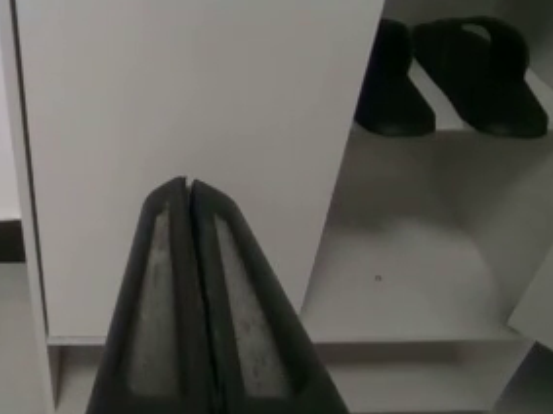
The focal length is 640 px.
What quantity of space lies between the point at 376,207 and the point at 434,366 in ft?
0.61

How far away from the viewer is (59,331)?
52.7 cm

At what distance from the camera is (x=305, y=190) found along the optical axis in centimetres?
49.9

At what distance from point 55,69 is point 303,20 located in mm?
157

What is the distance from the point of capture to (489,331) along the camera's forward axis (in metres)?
0.67

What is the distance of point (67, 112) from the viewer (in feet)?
1.33

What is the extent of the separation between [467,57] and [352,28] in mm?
250

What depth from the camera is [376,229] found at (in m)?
0.76

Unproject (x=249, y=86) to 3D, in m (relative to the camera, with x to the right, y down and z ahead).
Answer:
(-0.020, -0.079, 0.432)

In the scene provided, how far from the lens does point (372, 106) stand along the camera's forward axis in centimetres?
54.1

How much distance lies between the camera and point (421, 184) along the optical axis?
32.59 inches

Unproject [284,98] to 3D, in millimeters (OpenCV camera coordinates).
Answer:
(3, -72, 444)

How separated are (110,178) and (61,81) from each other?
0.08m

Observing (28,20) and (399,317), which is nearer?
(28,20)

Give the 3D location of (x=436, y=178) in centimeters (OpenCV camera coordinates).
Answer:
(18.5, -3.3, 83.2)

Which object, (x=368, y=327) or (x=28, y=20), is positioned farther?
(x=368, y=327)

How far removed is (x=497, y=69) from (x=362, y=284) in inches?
9.28

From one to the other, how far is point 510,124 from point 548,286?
0.525ft

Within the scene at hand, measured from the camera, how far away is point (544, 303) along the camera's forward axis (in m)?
0.64

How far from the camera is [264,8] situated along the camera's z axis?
0.40m

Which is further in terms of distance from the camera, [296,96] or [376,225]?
[376,225]
